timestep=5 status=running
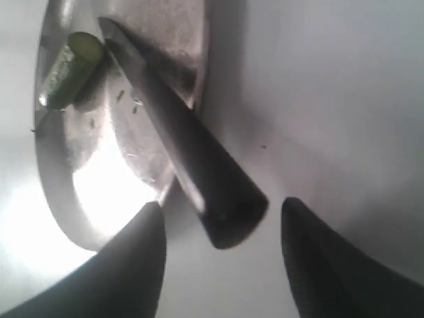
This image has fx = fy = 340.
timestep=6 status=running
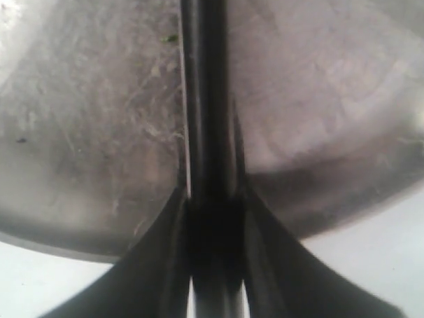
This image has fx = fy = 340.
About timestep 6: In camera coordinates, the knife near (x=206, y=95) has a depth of 10.6 centimetres.
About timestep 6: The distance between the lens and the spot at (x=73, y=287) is 15.9 centimetres.
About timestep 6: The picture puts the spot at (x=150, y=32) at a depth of 10.8 centimetres.
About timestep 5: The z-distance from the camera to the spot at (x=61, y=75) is 26.6 centimetres.
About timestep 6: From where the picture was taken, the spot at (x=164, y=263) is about 7.8 centimetres away.
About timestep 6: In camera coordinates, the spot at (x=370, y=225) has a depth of 14.8 centimetres.
